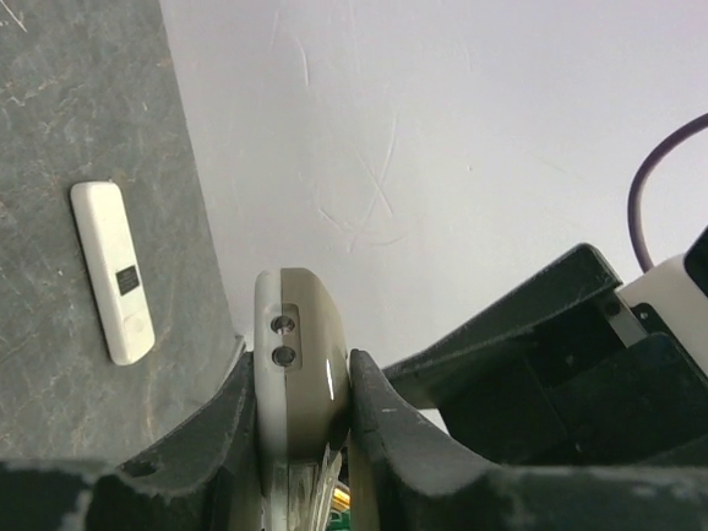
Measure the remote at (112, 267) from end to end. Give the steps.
Actual span ~ 13.1 cm
Edges: (92, 181), (134, 360)
Span in the image = sqrt((134 - 92)**2 + (360 - 181)**2) = 184 px
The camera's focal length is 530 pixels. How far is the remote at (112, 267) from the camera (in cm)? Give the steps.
Depth = focal length * actual span / span in the image = 530 * 13.1 / 184 = 37.7 cm
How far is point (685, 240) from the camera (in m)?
0.74
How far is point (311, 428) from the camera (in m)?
0.11
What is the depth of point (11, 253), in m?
0.29
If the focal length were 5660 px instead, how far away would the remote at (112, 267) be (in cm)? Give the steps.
Depth = focal length * actual span / span in the image = 5660 * 13.1 / 184 = 403.0 cm
